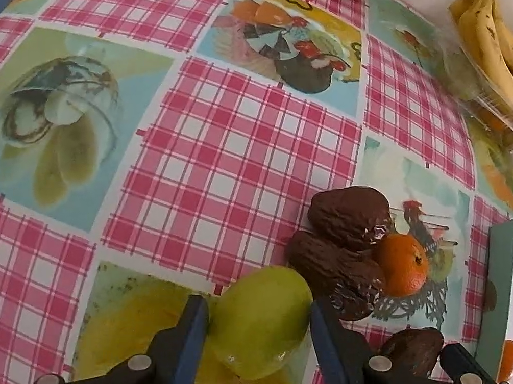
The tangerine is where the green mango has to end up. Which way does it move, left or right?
Right.
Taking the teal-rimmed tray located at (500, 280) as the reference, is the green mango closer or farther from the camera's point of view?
Closer.
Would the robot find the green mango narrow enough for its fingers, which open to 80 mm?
Yes.
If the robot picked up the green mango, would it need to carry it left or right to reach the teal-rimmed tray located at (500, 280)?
Right.
